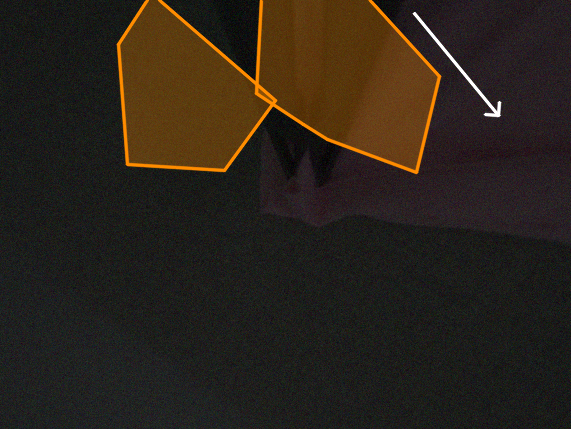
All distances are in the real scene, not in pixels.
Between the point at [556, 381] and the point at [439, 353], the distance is 4.3 cm.
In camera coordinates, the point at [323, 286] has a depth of 11.6 cm.
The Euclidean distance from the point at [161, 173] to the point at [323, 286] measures 8.1 cm.
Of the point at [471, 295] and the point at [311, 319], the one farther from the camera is the point at [311, 319].
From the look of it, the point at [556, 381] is 9.7 cm from the camera.
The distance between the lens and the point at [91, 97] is 12.9 cm.
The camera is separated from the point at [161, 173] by 12.7 cm.
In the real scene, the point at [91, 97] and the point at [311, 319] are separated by 13.2 cm, point to point.
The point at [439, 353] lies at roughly 10.8 cm from the camera.
